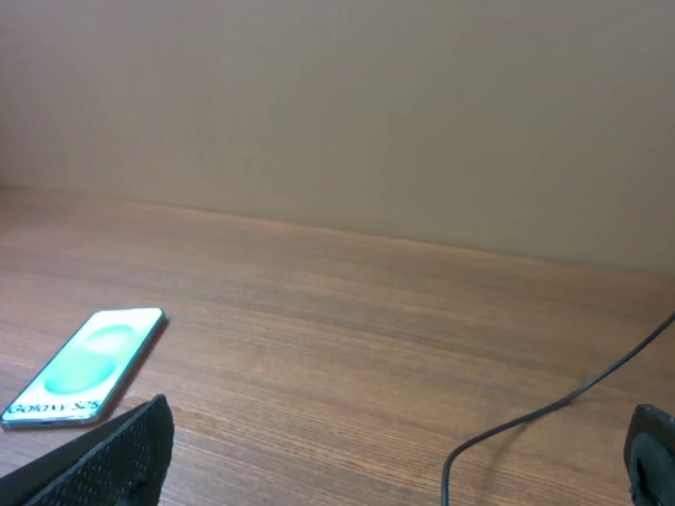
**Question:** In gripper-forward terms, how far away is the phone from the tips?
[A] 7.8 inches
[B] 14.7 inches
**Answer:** A

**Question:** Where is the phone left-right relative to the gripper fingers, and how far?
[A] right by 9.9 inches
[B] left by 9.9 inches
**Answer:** B

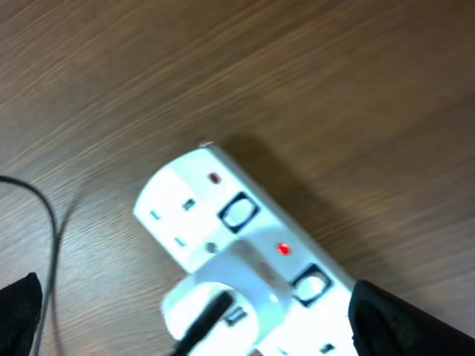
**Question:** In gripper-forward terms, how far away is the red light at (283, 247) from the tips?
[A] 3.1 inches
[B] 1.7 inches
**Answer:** A

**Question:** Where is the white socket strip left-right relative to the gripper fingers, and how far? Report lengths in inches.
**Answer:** right by 0.2 inches

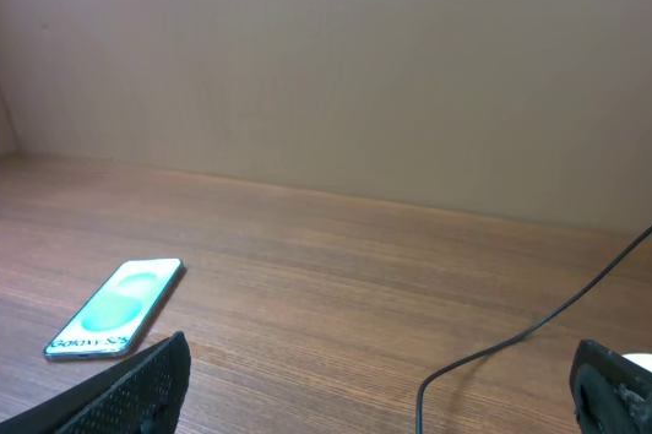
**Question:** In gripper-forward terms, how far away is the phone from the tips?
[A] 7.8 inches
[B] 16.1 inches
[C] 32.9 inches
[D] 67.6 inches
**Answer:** A

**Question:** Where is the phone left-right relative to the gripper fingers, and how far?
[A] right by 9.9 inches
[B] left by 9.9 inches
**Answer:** B

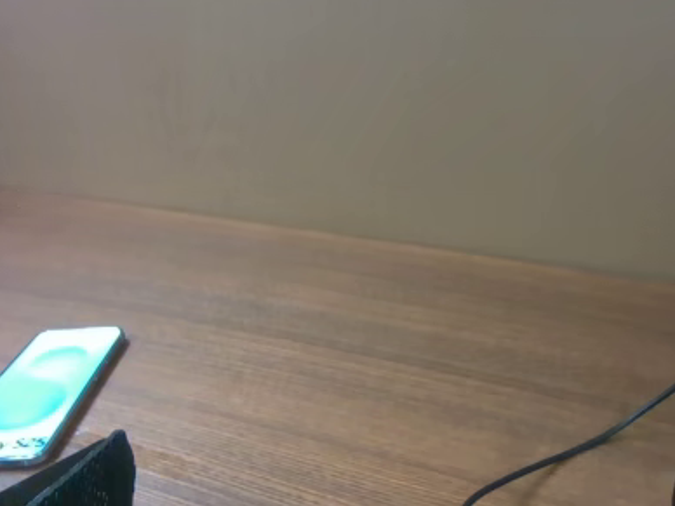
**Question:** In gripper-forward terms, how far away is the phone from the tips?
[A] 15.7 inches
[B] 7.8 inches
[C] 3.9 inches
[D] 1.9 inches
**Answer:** B

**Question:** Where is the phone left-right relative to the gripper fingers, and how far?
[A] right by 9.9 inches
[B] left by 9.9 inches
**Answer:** B

